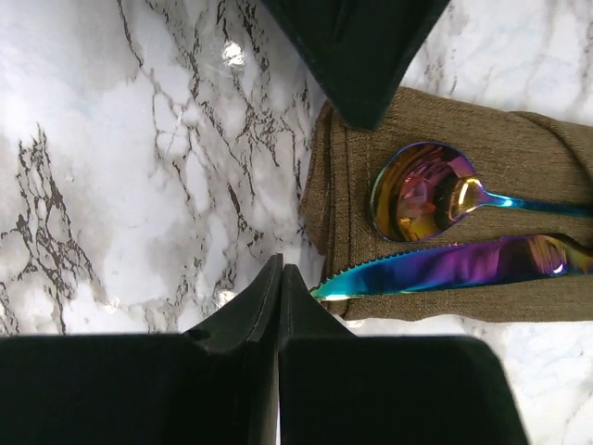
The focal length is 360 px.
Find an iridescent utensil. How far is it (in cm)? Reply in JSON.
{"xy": [507, 260], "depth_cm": 15.1}
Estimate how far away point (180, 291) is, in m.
0.161
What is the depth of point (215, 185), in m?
0.150
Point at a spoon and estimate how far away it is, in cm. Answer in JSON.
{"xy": [427, 187], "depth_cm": 12.8}
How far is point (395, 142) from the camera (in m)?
0.135
